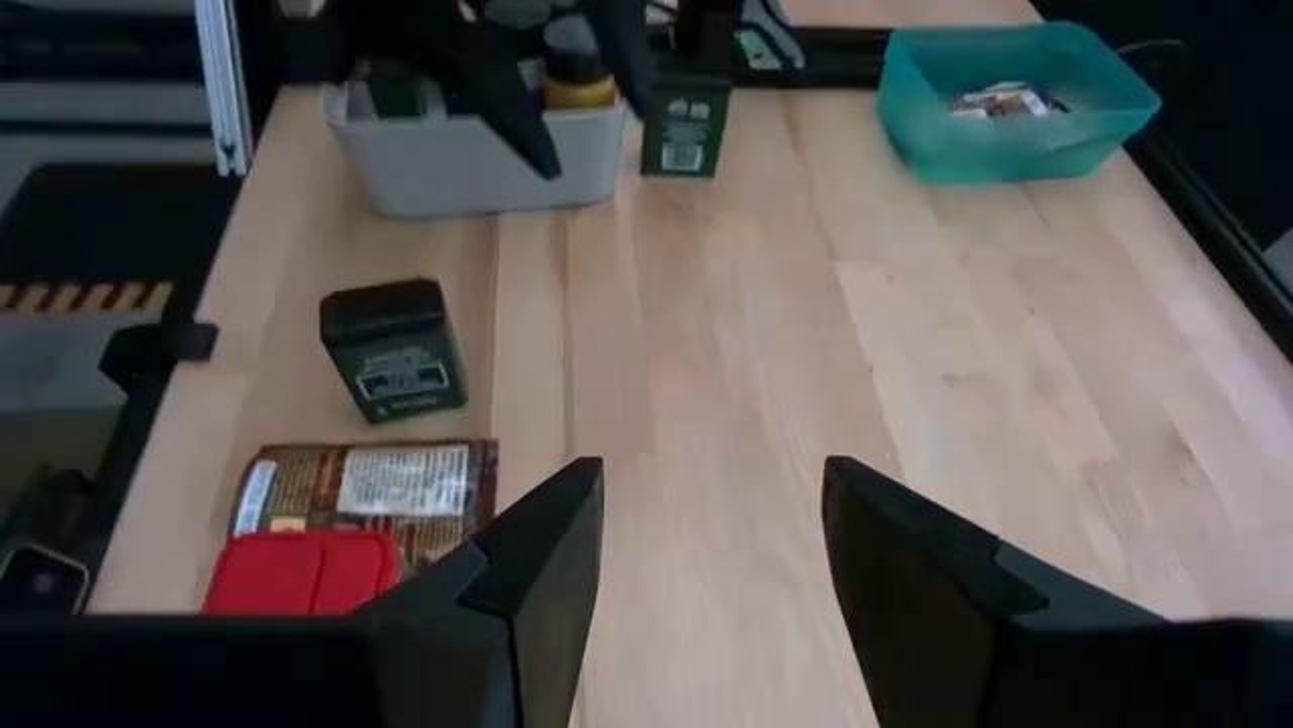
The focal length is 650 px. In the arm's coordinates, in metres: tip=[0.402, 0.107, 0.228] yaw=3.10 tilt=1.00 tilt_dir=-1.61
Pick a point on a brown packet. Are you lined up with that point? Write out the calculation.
Brown packet: at (401, 488)
Spot straight below the gripper: (673, 711)
Gap right in the image ≈ -0.141 m
Gap up in the image ≈ 0.099 m
Image right, in the arm's axes = (cos(yaw), sin(yaw)) = (cos(3.10), sin(3.10)) = (-0.999, 0.042)
Image up, in the arm's axes = (-sin(yaw), cos(yaw)) = (-0.042, -0.999)
Move = gap right × image right + gap up × image up = -0.141 × (-0.999, 0.042) + 0.099 × (-0.042, -0.999) = (0.137, -0.105) m
Target = tip + move = (0.402, 0.107) + (0.137, -0.105) = (0.539, 0.002) m
Length of the move = √(0.137² + (-0.105)²) = 0.173 m
Lined up (within 0.02 m)? 0.173 ≥ 0.02, so no
